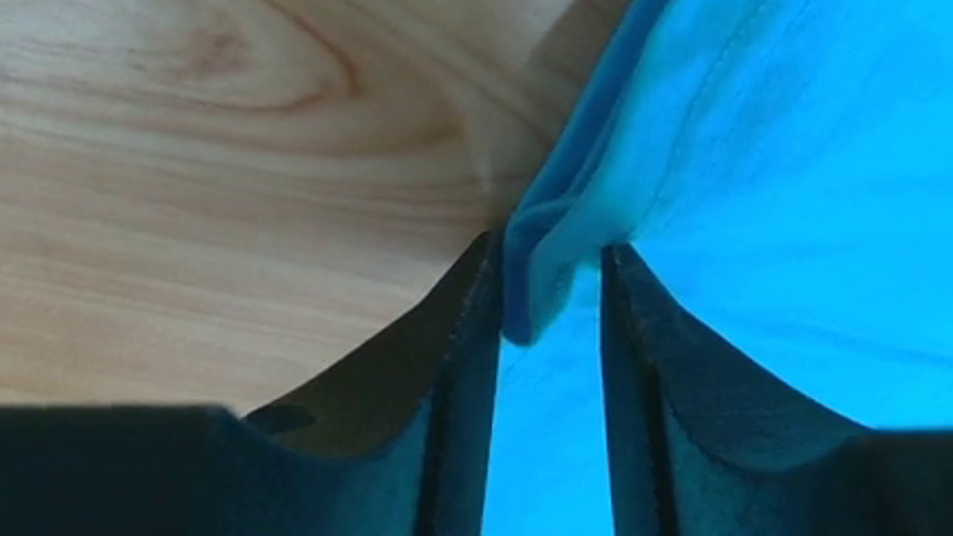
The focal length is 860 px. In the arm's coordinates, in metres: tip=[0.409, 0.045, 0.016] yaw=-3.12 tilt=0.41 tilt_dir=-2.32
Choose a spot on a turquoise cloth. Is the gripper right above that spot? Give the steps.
Turquoise cloth: pixel (909, 118)
Spot straight below the gripper: (548, 259)
Gap right in the picture: about 0.069 m
Gap up in the picture: about 0.016 m
Picture right, in the arm's axes = (cos(yaw), sin(yaw)) = (cos(-3.12), sin(-3.12)) = (-1.000, -0.022)
Picture up, in the arm's axes = (-sin(yaw), cos(yaw)) = (0.022, -1.000)
Move = gap right * picture right + gap up * picture up = 0.069 * (-1.000, -0.022) + 0.016 * (0.022, -1.000) = (-0.069, -0.018) m
New position = tip + move = (0.409, 0.045) + (-0.069, -0.018) = (0.340, 0.027) m
Distance to move = sqrt((-0.069)^2 + (-0.018)^2) = 0.071 m
Lined up (within 0.02 m)? 0.071 >= 0.02, so no
